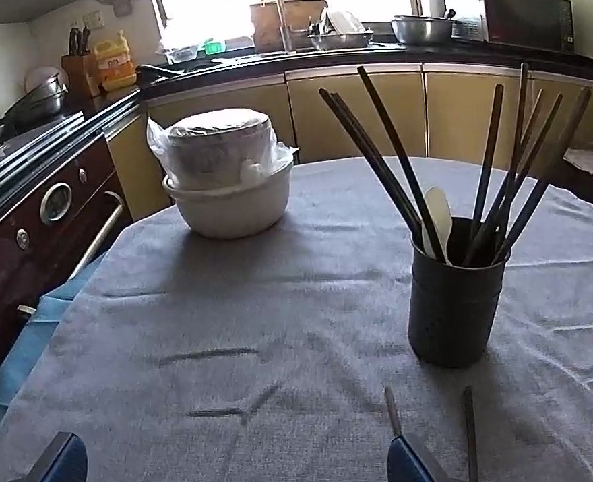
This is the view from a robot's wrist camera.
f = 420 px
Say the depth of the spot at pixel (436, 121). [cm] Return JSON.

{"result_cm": 125.5}

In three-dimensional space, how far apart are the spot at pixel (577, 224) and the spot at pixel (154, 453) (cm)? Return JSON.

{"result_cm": 62.3}

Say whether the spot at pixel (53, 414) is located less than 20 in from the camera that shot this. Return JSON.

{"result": true}

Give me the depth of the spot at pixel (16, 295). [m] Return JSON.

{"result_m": 0.453}

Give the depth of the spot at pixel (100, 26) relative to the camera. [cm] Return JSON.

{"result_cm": 147.2}

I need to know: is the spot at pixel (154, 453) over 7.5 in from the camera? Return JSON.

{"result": true}

